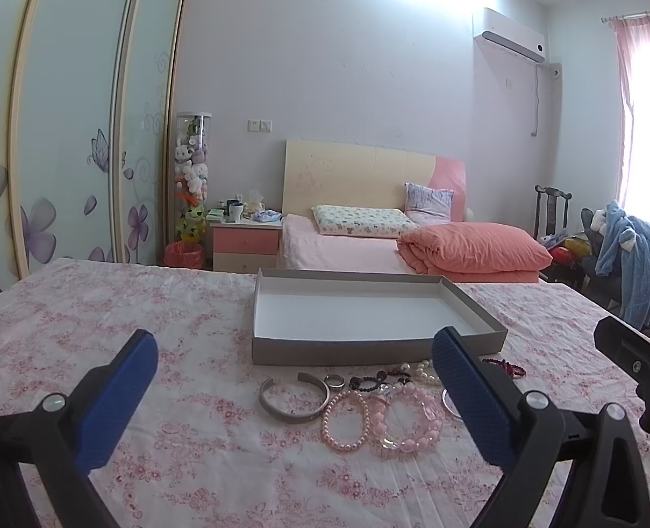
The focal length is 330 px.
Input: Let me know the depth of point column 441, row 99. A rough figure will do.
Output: 93 inches
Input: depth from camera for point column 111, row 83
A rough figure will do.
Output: 45 inches
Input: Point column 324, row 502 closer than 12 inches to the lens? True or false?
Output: true
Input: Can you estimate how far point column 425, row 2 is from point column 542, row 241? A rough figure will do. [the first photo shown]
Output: 87 inches
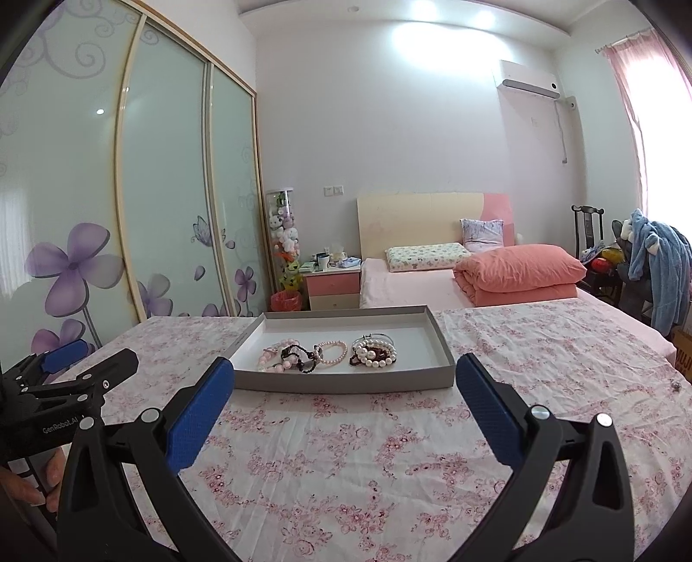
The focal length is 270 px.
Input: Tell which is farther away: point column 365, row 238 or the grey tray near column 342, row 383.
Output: point column 365, row 238
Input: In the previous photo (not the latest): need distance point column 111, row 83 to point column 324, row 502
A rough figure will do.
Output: 68 inches
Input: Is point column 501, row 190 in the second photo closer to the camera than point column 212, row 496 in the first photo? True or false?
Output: false
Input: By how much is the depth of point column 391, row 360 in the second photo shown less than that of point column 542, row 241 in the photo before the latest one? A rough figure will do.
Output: 74 inches
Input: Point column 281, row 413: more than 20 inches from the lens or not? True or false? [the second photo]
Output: false
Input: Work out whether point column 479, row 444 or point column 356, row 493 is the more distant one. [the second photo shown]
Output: point column 479, row 444
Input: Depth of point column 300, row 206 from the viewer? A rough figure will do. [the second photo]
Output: 94 inches
